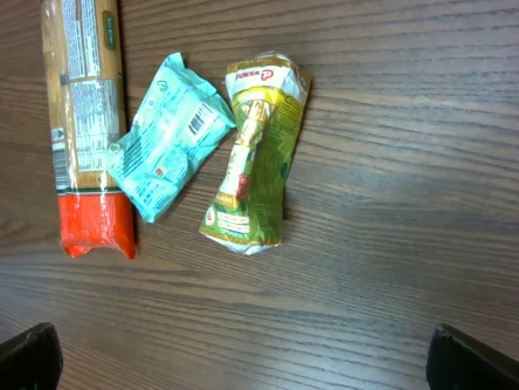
Q: Set the gripper width for the teal packet: how wide is it? Roughly is fine.
A: It measures about 3 in.
Q: Can you estimate how long the teal packet is? Roughly is fine.
A: I'd say 4 in.
Q: Need depth of the teal packet from the camera. Roughly is fine.
A: About 12 in.
